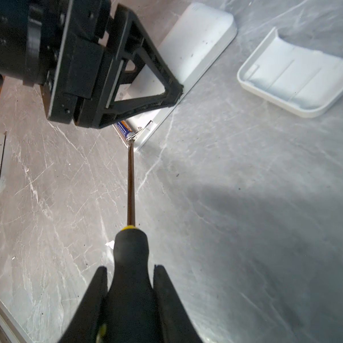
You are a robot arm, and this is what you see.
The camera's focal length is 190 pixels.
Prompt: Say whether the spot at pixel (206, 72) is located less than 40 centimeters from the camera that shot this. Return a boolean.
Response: true

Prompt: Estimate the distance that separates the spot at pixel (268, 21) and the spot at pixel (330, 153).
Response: 10.0 centimeters

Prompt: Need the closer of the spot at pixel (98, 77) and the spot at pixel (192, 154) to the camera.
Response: the spot at pixel (98, 77)

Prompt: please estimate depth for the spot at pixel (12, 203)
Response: 30.6 centimeters

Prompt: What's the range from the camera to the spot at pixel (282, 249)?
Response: 12.2 centimeters

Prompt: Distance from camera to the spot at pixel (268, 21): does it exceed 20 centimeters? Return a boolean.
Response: false

